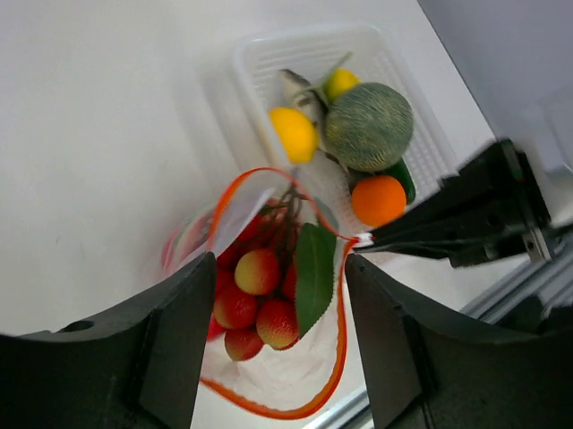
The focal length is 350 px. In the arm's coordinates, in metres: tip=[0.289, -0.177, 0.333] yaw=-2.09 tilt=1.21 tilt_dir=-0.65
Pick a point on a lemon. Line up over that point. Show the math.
Lemon: at (295, 130)
Going straight down, the gripper lands at: (223, 296)
Offset right in the image: about 0.099 m
Offset up in the image: about 0.235 m
Image right, in the arm's axes = (cos(yaw), sin(yaw)) = (cos(-2.09), sin(-2.09)) = (-0.496, -0.868)
Image up, in the arm's axes = (-sin(yaw), cos(yaw)) = (0.868, -0.496)
Move = offset right * image right + offset up * image up = 0.099 * (-0.496, -0.868) + 0.235 * (0.868, -0.496) = (0.155, -0.202) m
New position = tip + move = (0.289, -0.177) + (0.155, -0.202) = (0.444, -0.379) m
Distance to move = sqrt(0.155^2 + (-0.202)^2) = 0.255 m
Lined up to begin with (within 0.02 m)? 0.255 >= 0.02, so no
